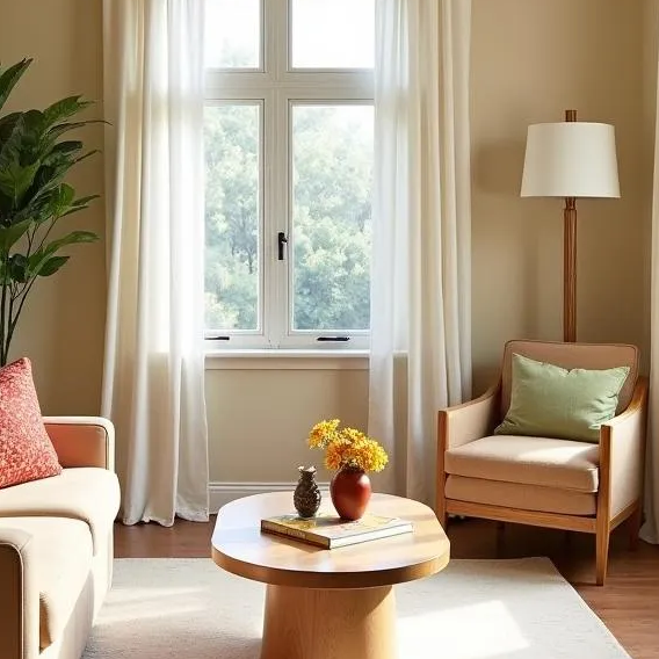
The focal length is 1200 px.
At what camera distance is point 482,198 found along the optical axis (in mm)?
5572

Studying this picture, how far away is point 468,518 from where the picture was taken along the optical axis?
5538mm

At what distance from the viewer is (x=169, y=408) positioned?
17.6 feet

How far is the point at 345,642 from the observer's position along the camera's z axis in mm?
3431

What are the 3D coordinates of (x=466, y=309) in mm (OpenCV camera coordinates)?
(622, -93, 5473)

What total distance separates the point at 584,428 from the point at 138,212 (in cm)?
214

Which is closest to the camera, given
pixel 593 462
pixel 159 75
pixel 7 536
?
pixel 7 536

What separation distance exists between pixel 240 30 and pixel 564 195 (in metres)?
1.73

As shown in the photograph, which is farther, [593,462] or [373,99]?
[373,99]

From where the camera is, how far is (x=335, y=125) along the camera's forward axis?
18.6 feet

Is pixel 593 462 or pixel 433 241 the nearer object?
pixel 593 462

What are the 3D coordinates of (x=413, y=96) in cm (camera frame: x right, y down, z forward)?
(38, -105, 540)

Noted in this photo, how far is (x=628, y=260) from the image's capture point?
563cm

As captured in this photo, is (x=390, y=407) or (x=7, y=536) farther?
(x=390, y=407)

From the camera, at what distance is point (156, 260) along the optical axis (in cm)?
535

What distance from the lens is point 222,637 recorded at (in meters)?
3.85

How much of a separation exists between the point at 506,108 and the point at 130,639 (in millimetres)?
3030

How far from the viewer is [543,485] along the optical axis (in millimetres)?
4562

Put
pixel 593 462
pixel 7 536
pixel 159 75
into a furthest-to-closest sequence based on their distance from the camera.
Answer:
1. pixel 159 75
2. pixel 593 462
3. pixel 7 536

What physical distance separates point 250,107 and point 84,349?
4.53ft

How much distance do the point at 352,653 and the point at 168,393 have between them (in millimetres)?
2175

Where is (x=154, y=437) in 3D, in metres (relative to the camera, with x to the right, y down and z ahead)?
(-0.79, 0.49, 5.41)

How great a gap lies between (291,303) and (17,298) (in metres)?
1.28
